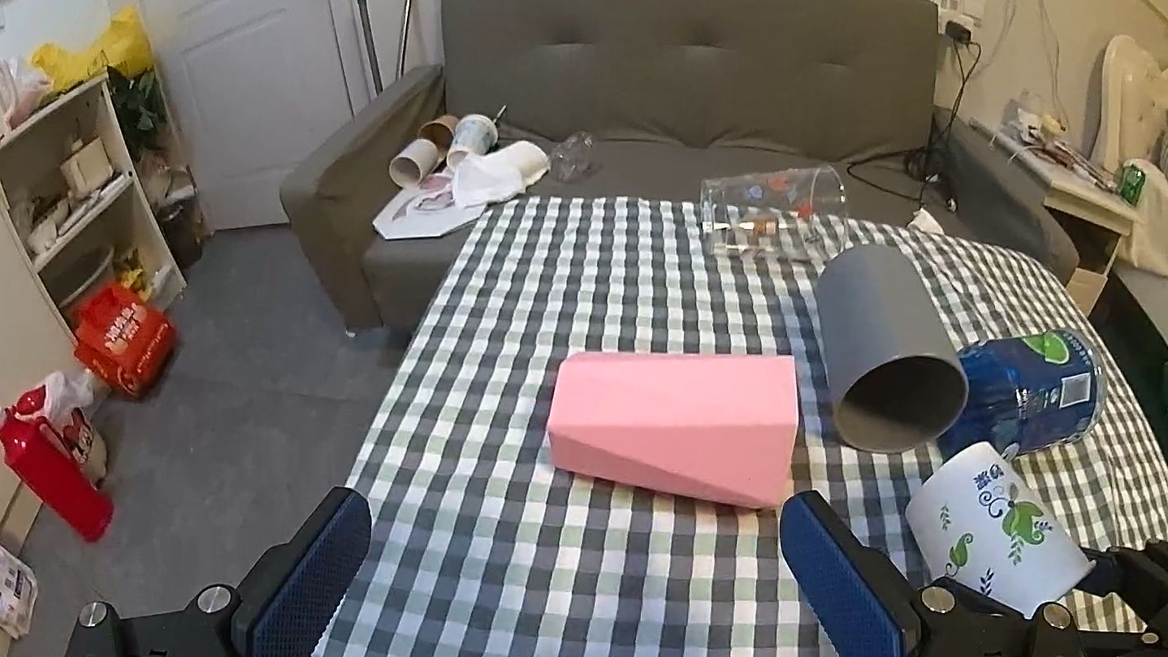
Operator: From the camera's perspective, is 'to the right of the pink faceted cup @ column 673, row 430' a wrong description of where the grey cup @ column 884, row 347 is?
Robot: No.
Operator: In a copy of this image mirrored top-to-bottom, is the grey cup @ column 884, row 347 to the right or left of the pink faceted cup @ column 673, row 430?
Robot: Right.
